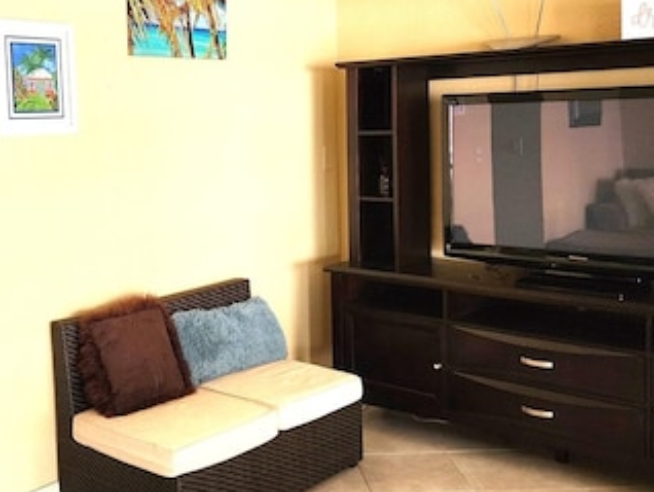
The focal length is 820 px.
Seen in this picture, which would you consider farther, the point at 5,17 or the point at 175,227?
the point at 175,227

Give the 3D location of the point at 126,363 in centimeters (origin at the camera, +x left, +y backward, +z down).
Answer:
(76, -307, 44)

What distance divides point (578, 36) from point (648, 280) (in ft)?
3.64

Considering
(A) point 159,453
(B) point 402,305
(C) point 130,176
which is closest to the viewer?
(A) point 159,453

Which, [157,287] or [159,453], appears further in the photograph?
[157,287]

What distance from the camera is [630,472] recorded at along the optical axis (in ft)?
11.3

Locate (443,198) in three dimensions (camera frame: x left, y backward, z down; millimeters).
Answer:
(-535, -3964, -230)

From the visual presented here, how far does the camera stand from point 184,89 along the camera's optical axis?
3.56 m

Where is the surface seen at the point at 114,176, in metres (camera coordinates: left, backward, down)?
(0.88, -3.27, -0.29)

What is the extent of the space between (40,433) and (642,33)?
2832mm

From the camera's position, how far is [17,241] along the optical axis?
2.93 metres

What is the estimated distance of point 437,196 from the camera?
425 centimetres

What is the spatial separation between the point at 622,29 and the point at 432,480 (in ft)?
6.52

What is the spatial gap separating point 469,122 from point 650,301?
107cm

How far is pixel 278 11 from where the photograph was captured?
406 centimetres

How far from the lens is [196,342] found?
3413mm

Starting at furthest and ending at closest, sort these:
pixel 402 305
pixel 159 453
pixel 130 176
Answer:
pixel 402 305 > pixel 130 176 > pixel 159 453

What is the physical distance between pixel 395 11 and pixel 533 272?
59.4 inches

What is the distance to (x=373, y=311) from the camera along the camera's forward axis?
13.1 feet

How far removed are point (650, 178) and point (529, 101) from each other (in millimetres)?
581

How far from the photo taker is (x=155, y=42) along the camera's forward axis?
3395mm

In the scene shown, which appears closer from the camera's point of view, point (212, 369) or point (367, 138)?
point (212, 369)

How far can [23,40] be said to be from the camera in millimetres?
2853
